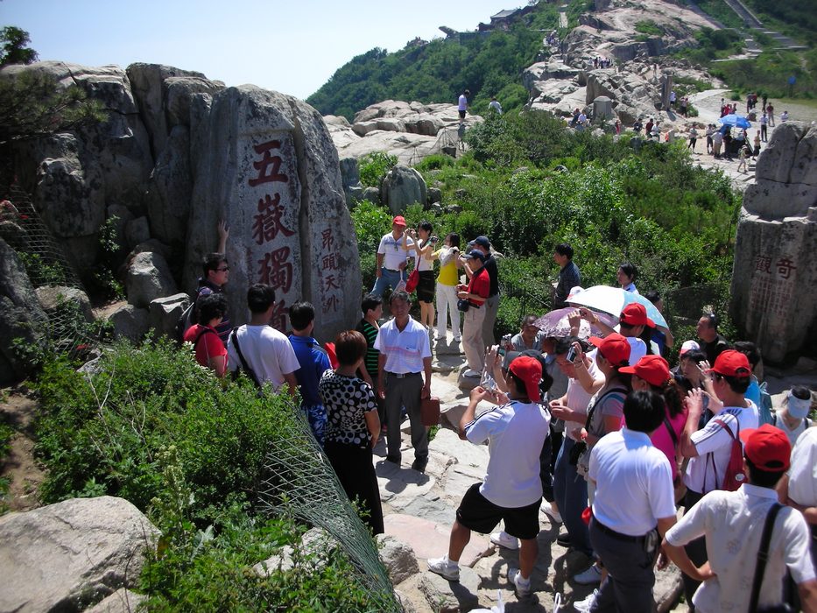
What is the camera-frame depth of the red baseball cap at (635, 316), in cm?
625.0
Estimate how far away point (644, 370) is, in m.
4.730
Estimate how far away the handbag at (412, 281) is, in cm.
1180.0
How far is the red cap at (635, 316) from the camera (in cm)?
625.0
